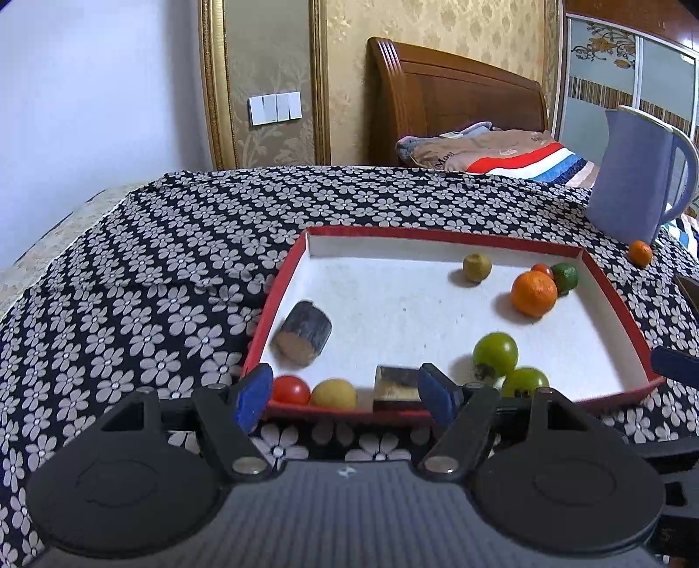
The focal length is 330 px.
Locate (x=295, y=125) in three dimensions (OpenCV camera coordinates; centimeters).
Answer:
(-16.1, -53.5, 95.4)

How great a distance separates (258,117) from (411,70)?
2.204 feet

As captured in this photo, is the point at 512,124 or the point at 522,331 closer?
the point at 522,331

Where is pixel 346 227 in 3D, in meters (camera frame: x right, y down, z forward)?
(0.000, -0.062, 0.319)

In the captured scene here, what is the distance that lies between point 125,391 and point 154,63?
920 mm

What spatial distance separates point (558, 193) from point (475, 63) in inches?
50.02

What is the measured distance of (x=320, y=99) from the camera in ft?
3.114

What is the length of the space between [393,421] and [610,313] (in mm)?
252

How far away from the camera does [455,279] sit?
309 mm

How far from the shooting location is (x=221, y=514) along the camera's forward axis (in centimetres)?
4.5

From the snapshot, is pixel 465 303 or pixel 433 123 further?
pixel 433 123

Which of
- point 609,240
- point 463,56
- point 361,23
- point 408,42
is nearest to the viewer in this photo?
point 609,240

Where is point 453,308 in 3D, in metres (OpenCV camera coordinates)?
(0.095, 0.015, 0.280)

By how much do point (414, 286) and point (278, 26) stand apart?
939mm

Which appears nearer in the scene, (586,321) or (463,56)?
(586,321)

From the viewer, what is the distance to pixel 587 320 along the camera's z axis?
0.261 meters

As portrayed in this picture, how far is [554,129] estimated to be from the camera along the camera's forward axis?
2.425m

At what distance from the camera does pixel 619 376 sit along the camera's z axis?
0.207m

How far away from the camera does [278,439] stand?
0.622 feet

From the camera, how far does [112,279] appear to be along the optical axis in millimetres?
324

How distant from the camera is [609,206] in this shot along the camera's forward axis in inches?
16.19

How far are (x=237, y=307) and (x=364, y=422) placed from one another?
0.162 m

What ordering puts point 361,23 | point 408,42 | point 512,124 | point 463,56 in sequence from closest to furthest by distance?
point 361,23 < point 408,42 < point 463,56 < point 512,124
